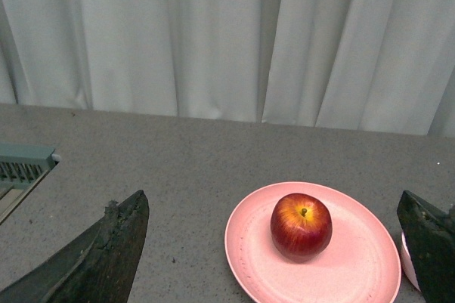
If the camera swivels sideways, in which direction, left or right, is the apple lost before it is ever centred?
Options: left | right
left
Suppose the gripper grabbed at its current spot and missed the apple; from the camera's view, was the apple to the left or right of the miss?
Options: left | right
right
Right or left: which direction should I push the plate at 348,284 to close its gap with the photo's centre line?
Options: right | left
left
